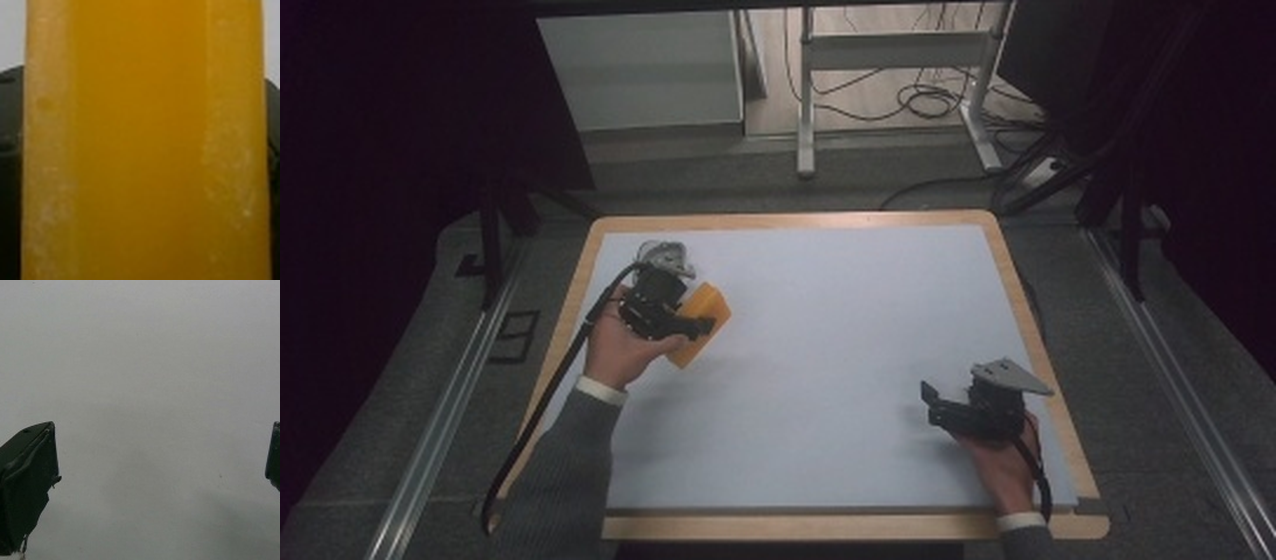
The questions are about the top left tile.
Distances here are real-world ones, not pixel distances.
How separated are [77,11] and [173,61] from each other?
1.5cm

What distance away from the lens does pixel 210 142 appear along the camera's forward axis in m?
0.07

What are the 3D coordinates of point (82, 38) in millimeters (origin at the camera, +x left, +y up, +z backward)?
(8, 14, -75)

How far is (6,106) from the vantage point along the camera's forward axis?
0.10 meters

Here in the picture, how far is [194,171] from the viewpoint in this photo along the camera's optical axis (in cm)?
7.4

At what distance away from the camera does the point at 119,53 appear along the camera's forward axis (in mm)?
75

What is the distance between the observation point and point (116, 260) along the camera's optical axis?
0.235ft

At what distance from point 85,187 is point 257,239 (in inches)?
0.91

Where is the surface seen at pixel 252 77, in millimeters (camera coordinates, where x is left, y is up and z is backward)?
(-15, 8, -78)

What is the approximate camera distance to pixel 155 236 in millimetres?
72

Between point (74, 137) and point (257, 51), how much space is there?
0.091 feet

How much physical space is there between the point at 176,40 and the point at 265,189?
0.02 metres

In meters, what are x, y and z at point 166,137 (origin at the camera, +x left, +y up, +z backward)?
(-0.003, 0.000, -0.074)

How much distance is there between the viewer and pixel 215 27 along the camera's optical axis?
77 mm

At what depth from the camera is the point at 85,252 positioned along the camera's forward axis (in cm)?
7.2

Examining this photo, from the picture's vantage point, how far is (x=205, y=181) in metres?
0.07
